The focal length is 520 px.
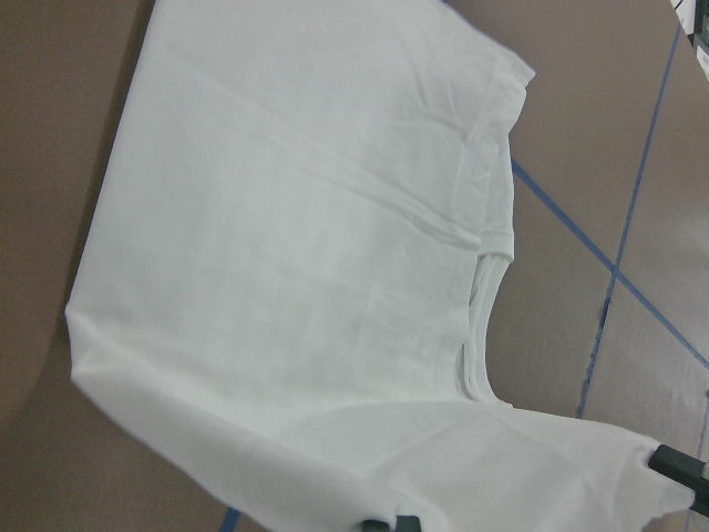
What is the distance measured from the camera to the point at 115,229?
0.285 meters

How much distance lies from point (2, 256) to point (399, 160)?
275 millimetres

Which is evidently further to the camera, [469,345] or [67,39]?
[469,345]

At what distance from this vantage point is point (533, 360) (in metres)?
0.531

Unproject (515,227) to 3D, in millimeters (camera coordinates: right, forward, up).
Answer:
(158, 508, 41)

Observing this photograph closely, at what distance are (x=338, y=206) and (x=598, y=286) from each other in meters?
0.387

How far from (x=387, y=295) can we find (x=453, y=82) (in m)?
0.198

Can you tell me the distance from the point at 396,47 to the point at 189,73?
17.4 cm

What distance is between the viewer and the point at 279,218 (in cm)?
34.8

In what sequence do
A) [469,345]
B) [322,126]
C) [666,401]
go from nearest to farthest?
[322,126], [469,345], [666,401]

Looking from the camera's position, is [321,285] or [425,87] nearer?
[321,285]

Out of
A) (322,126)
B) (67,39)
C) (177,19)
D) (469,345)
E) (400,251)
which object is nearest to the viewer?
(67,39)

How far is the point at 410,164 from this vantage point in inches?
16.53

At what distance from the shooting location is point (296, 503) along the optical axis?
0.192m

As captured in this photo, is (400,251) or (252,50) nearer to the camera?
(252,50)

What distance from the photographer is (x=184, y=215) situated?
30.9 centimetres

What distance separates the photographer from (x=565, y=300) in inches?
22.33

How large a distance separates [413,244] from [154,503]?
0.850 feet

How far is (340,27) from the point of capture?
37.5 cm

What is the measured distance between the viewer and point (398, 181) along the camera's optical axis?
0.412 metres

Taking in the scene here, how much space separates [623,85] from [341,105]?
446 mm

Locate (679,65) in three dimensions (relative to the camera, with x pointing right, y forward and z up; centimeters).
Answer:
(47.0, 74.2, 29.4)

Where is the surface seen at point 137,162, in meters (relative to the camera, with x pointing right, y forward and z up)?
(-0.123, 0.292, 0.060)
